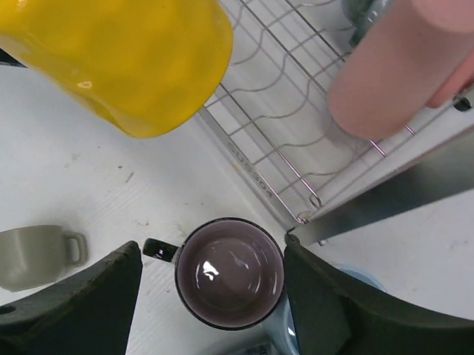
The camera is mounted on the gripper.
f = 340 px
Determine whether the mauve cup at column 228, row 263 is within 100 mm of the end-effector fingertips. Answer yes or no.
No
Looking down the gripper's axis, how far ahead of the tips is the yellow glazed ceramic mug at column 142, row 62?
51 mm
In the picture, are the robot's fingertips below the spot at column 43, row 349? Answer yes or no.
No
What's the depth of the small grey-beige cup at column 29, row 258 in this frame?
300 mm
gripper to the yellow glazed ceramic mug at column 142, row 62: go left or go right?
Left
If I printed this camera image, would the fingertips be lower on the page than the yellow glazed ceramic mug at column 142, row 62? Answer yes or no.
Yes
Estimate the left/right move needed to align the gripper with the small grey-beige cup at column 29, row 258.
166 mm to the left
